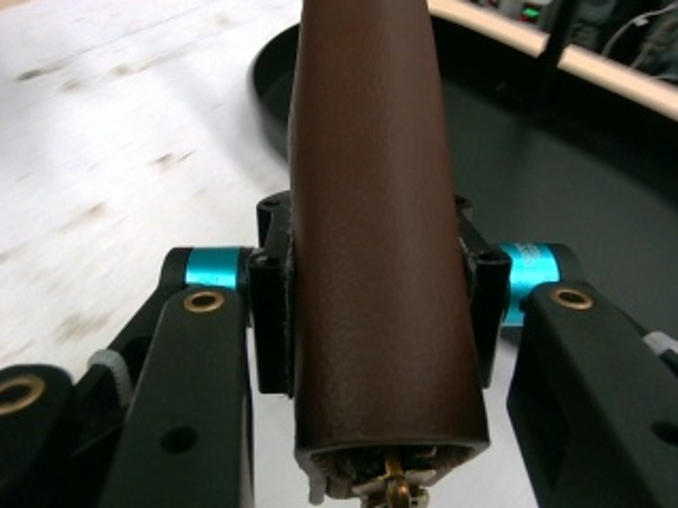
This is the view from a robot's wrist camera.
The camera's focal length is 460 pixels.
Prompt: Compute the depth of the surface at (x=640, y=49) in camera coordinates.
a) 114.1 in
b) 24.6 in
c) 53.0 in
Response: c

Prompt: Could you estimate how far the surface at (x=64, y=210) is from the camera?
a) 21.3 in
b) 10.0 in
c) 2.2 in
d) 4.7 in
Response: b

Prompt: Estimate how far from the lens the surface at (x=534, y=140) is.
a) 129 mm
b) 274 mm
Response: b

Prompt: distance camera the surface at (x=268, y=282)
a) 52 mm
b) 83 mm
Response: b

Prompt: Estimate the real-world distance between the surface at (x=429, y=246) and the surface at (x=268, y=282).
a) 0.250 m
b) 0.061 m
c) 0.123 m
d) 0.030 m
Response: d

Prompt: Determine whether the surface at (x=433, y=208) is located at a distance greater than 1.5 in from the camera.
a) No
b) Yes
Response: b

